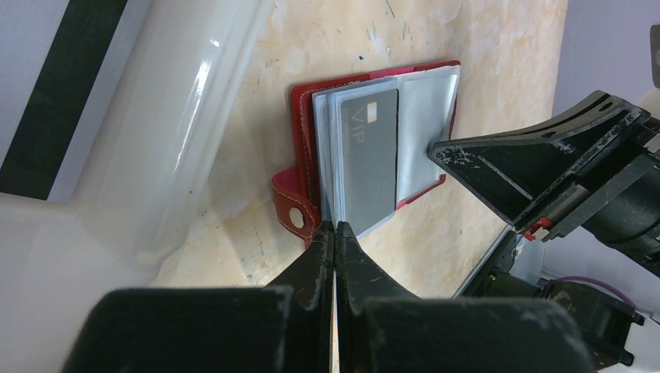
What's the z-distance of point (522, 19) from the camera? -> Approximately 34.3 centimetres
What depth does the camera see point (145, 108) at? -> Approximately 12.3 centimetres
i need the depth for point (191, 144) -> Approximately 13.5 centimetres
